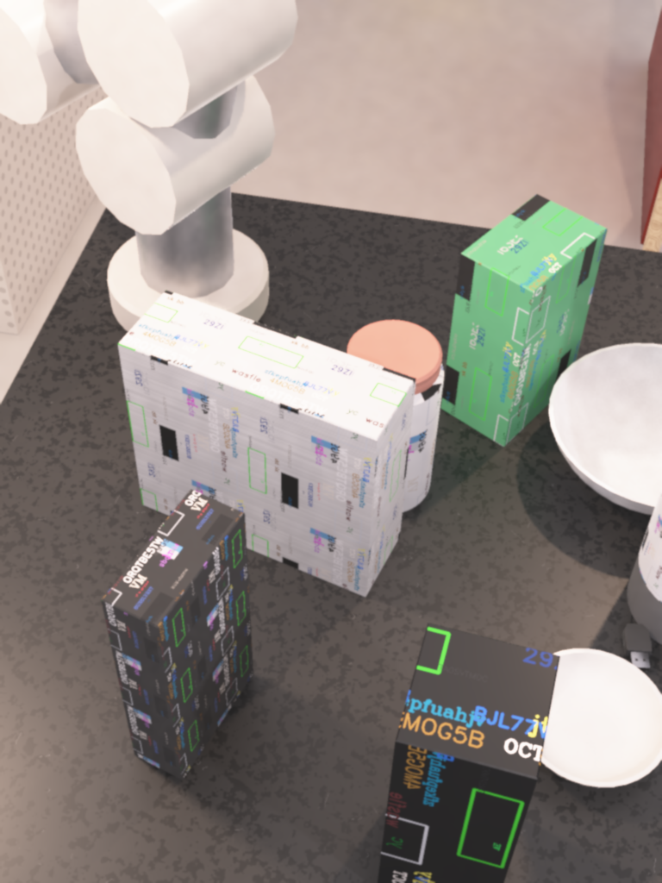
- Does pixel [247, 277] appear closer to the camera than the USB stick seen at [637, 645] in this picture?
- No
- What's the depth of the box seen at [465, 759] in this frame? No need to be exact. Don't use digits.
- Fifty-seven centimetres
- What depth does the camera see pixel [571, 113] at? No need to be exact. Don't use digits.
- Two hundred sixty-eight centimetres
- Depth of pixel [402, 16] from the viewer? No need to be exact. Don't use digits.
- Two hundred ninety-five centimetres
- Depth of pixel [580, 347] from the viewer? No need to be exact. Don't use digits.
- One hundred three centimetres
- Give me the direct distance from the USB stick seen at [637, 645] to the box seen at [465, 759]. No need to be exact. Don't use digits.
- Twenty-nine centimetres
